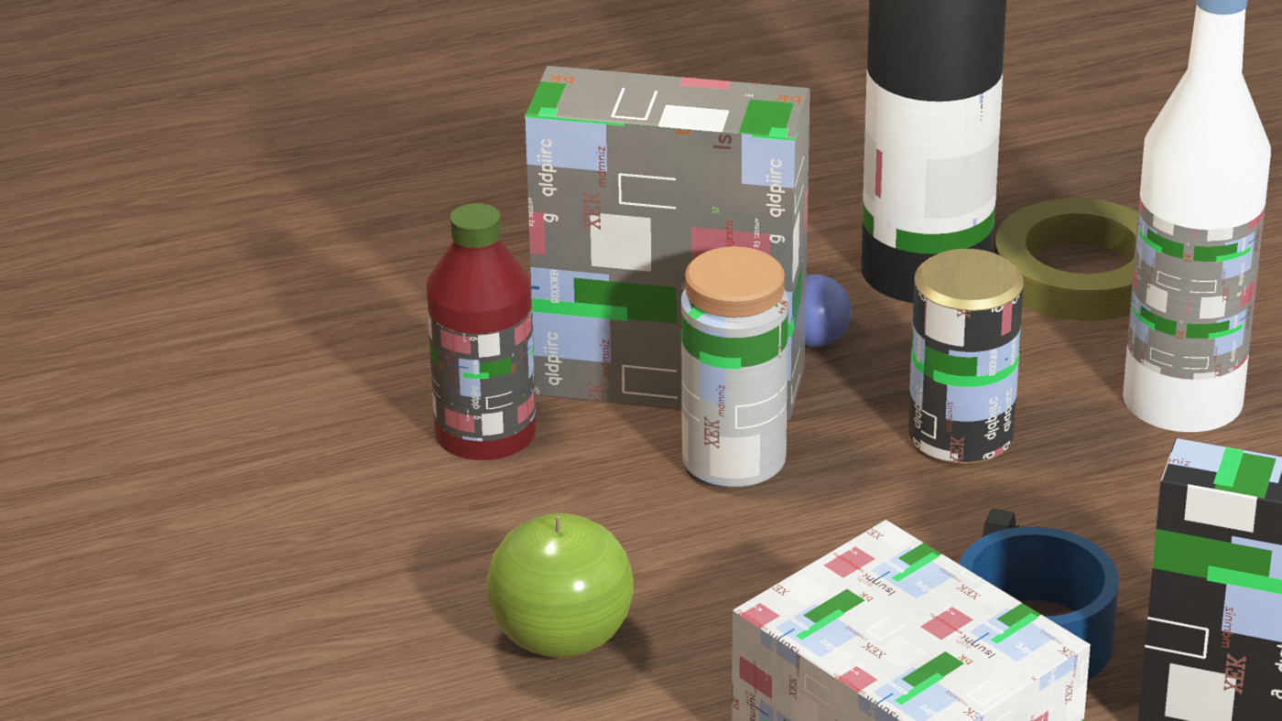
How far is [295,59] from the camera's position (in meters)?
2.514

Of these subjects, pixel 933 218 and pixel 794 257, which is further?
pixel 933 218

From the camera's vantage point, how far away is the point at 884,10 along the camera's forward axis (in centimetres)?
212.6

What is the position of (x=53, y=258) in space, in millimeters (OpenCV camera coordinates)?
(-401, -70, 2289)

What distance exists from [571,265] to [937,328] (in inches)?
9.19

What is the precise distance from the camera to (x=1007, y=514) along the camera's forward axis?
1.995 metres

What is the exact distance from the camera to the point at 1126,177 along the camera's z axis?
92.90 inches

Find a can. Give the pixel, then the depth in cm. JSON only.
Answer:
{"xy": [964, 356], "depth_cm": 202.9}

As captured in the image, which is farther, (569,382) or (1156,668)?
(569,382)

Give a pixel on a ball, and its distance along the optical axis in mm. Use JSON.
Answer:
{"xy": [825, 311], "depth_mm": 2158}

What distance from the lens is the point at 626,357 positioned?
83.32 inches

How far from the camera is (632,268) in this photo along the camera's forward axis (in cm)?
207.8

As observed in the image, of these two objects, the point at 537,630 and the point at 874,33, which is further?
the point at 874,33

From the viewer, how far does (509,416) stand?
2076mm

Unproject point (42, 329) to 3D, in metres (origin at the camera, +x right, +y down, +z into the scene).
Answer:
(-0.396, -0.020, 2.216)

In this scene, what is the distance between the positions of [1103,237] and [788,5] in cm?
40.5

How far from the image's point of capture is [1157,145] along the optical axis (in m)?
2.017

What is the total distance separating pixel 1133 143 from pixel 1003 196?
0.400ft

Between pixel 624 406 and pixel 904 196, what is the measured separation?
23.3 cm
